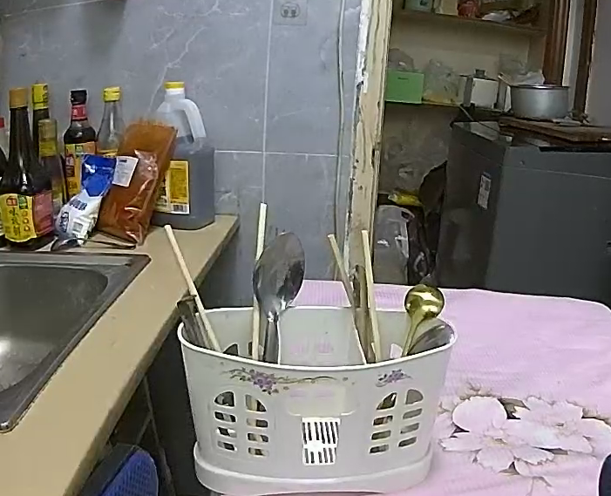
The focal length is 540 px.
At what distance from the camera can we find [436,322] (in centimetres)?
37.3

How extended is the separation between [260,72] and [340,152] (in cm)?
20.4

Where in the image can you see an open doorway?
(526, 84)

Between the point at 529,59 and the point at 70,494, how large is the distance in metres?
2.233

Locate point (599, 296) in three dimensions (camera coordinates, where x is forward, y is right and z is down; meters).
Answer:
(1.392, 0.851, 0.131)

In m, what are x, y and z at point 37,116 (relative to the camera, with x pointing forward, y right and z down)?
(0.899, -0.509, -0.253)

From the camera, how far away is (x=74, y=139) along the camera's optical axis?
0.911 meters

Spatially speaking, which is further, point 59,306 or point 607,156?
point 607,156

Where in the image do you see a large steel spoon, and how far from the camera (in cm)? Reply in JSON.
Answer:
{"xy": [278, 275], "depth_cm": 36.2}

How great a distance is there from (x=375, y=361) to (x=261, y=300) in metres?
0.094

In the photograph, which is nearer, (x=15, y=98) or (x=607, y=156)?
(x=15, y=98)

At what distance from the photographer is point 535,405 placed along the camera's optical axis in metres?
0.471

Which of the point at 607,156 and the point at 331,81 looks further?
the point at 607,156

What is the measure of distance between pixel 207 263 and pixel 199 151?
8.26 inches

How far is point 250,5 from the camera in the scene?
2.865 ft

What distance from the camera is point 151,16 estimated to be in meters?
0.890

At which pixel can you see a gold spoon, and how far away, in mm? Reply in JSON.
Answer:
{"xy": [421, 306], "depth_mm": 379}

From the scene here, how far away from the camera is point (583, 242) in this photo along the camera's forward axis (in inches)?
52.59

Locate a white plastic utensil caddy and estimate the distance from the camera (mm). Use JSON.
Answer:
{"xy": [313, 415], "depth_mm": 335}

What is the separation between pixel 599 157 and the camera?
1.261 meters

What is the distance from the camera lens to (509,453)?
40.2 cm
